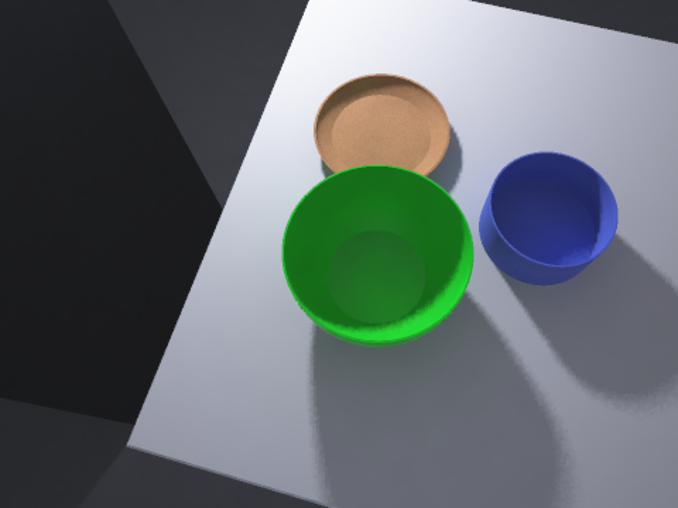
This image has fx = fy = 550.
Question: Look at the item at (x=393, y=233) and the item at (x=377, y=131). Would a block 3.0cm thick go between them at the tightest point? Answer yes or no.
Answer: No.

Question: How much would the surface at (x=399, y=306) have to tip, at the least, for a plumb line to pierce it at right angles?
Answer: 1°.

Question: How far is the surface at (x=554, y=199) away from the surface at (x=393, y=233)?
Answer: 16.2cm.

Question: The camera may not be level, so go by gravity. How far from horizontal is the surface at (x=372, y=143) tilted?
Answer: 0°.

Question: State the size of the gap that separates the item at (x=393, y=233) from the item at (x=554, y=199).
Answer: 2.9cm.

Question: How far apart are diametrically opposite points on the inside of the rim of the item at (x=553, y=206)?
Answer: 10.9cm.

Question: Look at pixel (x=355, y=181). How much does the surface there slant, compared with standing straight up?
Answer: 8°.

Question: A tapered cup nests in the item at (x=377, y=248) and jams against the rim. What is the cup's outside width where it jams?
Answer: 15.1cm.

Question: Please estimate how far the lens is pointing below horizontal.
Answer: 68°.

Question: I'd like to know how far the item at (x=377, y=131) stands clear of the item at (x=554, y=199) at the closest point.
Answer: 5.7cm.

